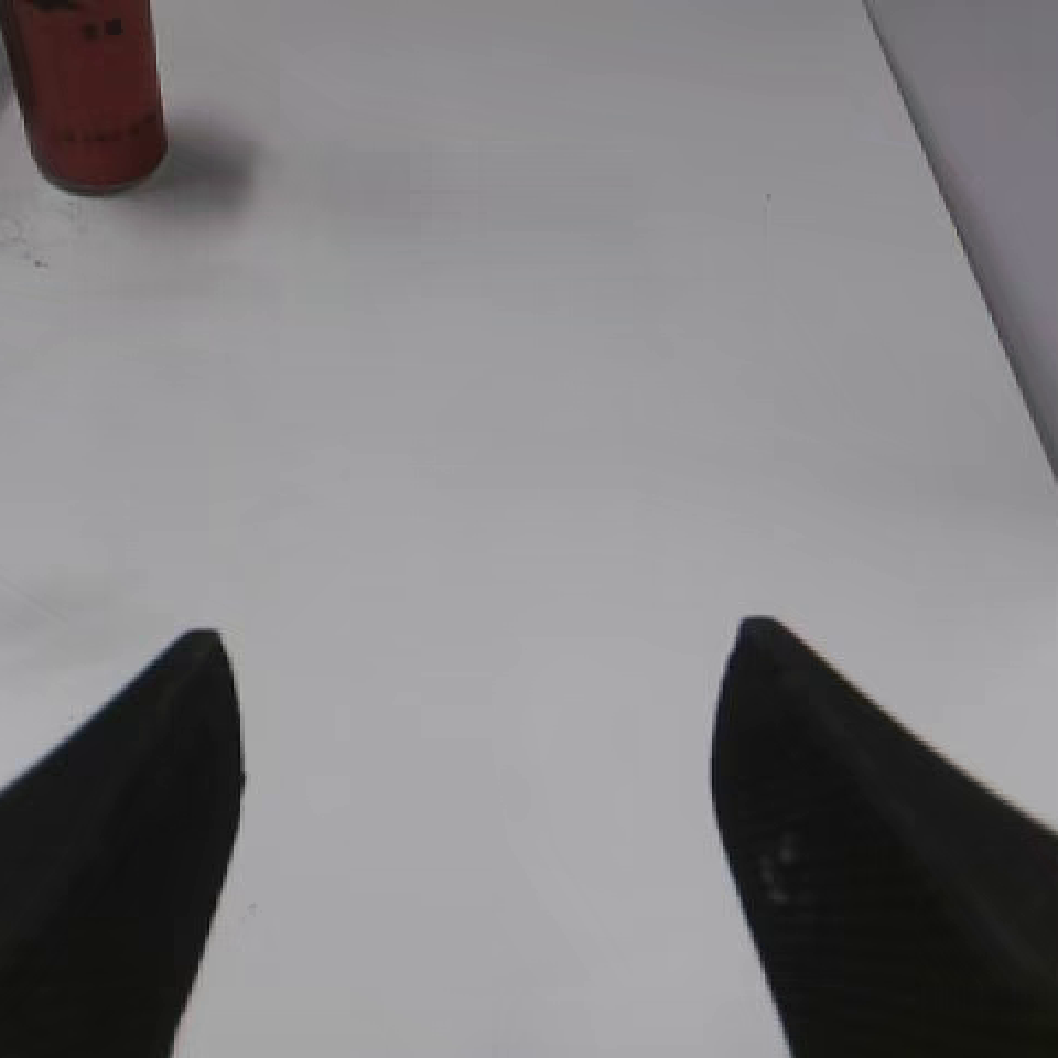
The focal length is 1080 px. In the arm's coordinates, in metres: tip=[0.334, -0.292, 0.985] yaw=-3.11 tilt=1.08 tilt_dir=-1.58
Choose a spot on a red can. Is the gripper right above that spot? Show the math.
Red can: pixel (82, 56)
Spot straight below the gripper: (422, 1057)
Error right in the picture ≈ -0.130 m
Error up in the picture ≈ 0.309 m
Picture right, in the arm's axes = (cos(yaw), sin(yaw)) = (cos(-3.11), sin(-3.11)) = (-1.000, -0.032)
Picture up, in the arm's axes = (-sin(yaw), cos(yaw)) = (0.032, -1.000)
Move = error right × picture right + error up × picture up = -0.130 × (-1.000, -0.032) + 0.309 × (0.032, -1.000) = (0.140, -0.305) m
Target = tip + move = (0.334, -0.292) + (0.140, -0.305) = (0.474, -0.597) m
Length of the move = √(0.140² + (-0.305)²) = 0.336 m
Lined up (within 0.02 m)? 0.336 ≥ 0.02, so no
